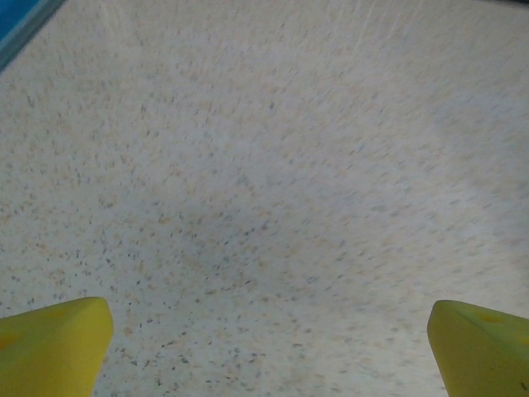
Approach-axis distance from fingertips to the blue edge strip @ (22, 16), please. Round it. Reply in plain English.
The axial distance from the jaws to the blue edge strip @ (22, 16) is 30 cm.

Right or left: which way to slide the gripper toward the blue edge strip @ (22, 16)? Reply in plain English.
From the hand's current position, the blue edge strip @ (22, 16) is to the left.

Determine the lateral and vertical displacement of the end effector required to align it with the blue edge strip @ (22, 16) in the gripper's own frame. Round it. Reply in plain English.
The sideways and vertical offset from the gripper's axis to the blue edge strip @ (22, 16) is 25 cm to the left and 9 cm up.

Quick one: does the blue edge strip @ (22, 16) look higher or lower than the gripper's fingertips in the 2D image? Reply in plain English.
In the 2D image, the blue edge strip @ (22, 16) appears higher than the gripper's fingertips.

